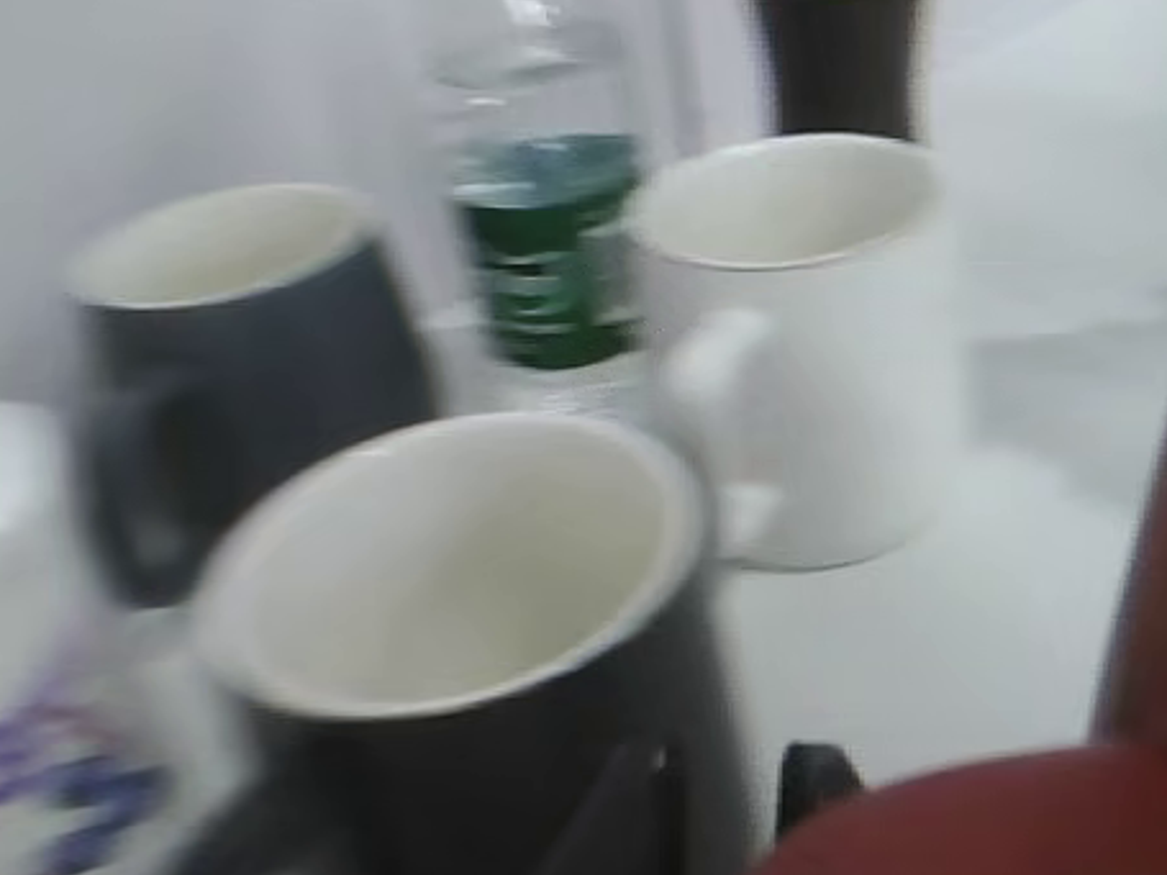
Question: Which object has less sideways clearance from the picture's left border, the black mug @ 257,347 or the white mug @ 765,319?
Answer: The black mug.

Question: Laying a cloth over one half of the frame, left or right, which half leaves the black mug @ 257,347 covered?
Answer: Left.

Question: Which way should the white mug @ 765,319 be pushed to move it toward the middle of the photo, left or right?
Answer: Left.

